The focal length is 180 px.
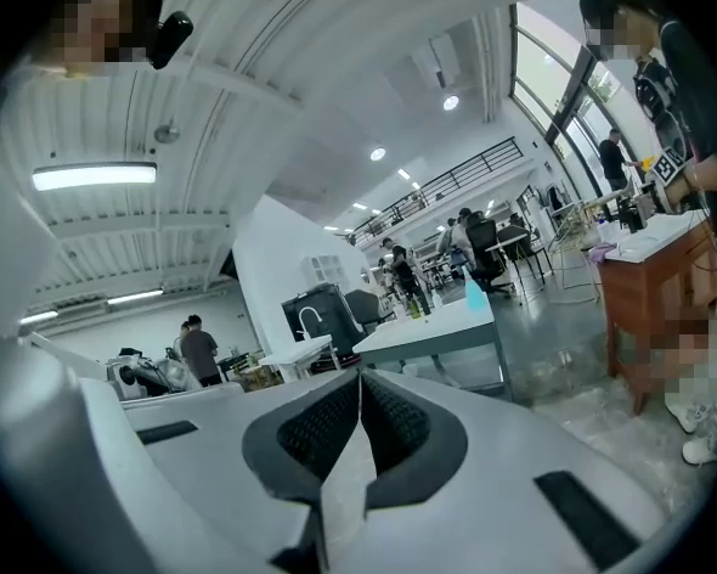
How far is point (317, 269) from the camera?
3.747 meters

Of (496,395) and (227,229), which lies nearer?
(496,395)

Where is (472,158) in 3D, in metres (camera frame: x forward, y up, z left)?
(4.734, 4.262, -3.767)

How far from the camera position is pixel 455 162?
5.211 meters

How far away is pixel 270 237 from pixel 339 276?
175.1cm

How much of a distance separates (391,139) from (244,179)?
5949 millimetres

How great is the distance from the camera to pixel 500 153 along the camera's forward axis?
4.272 meters

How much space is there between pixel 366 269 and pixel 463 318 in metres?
4.941

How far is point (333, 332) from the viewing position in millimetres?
2125

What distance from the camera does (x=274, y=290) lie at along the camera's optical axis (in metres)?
2.176

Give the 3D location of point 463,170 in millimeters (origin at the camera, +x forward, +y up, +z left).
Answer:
(5139, 3994, -3608)

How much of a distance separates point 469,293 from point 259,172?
231.4 cm

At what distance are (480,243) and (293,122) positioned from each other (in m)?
2.387

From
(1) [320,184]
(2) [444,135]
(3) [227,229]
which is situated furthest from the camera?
(1) [320,184]

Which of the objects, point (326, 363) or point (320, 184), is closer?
point (326, 363)

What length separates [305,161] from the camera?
531.7 cm

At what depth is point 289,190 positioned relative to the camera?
6404mm

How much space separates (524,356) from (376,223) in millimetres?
7452

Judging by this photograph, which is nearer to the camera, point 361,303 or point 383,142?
point 361,303

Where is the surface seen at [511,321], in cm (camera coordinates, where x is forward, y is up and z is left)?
(136.1, -32.2, -137.6)

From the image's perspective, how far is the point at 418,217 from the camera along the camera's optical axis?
6092mm

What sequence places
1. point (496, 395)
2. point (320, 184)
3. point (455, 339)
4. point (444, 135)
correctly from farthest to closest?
point (320, 184), point (444, 135), point (496, 395), point (455, 339)

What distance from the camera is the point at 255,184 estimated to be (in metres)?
1.842
